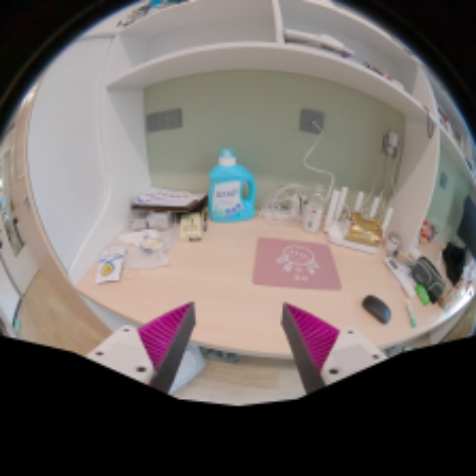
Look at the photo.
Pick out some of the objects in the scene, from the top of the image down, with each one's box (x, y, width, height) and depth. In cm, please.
1. white coiled cable: [259, 121, 75, 104]; 76.9 cm
2. blue detergent bottle: [208, 149, 47, 74]; 67.3 cm
3. clear plastic bottle: [302, 185, 23, 49]; 61.1 cm
4. white wifi router: [325, 187, 68, 68]; 61.5 cm
5. gold pouch: [344, 212, 38, 34]; 55.3 cm
6. beige small box: [181, 212, 23, 30]; 65.6 cm
7. clear plastic bag: [108, 223, 70, 47]; 52.8 cm
8. pink mouse pad: [253, 238, 89, 53]; 54.9 cm
9. white snack packet: [96, 246, 29, 37]; 49.3 cm
10. black computer mouse: [361, 295, 30, 28]; 36.7 cm

